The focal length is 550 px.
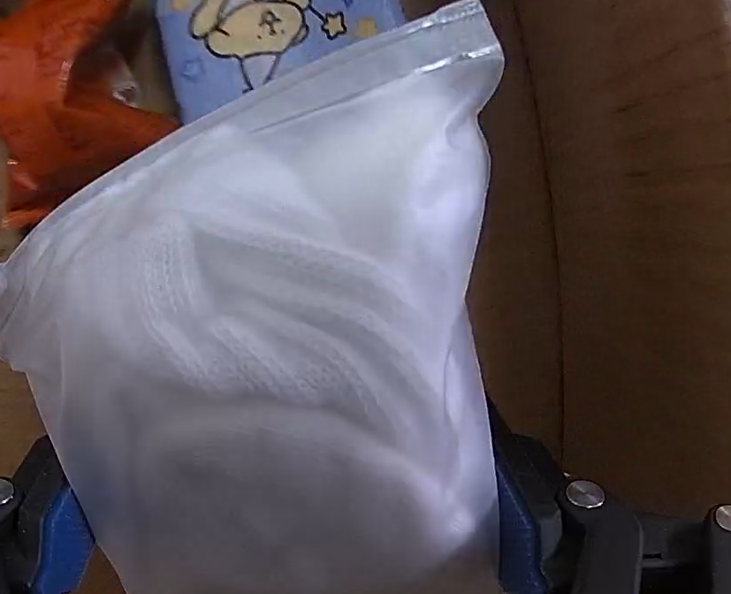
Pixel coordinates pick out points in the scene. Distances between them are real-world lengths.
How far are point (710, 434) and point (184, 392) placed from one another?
0.308 feet

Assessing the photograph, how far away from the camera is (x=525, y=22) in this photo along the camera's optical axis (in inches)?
5.66

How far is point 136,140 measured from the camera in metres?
0.138

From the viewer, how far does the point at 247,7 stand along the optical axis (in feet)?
0.405

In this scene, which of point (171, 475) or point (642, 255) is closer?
point (171, 475)

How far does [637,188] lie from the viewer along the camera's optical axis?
0.343ft

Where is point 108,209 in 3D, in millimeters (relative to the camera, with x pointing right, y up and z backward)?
(-37, 12, -72)

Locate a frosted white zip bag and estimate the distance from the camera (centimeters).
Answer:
[282,338], 6.6 centimeters

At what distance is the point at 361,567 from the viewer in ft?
0.248

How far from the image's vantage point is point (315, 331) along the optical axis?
0.216 feet

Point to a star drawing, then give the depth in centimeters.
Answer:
(335, 26), 12.3 centimeters

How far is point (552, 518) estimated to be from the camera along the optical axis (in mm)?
74

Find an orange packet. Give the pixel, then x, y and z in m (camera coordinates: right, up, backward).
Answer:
(62, 82), at (-0.079, 0.056, -0.119)

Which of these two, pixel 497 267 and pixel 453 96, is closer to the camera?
pixel 453 96

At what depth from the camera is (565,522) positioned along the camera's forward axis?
7.4 cm

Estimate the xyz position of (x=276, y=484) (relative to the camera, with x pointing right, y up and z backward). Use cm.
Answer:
(-1.2, -2.6, -7.1)

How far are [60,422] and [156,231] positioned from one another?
0.035 m

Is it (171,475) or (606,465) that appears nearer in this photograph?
(171,475)

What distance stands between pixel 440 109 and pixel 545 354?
0.117 metres
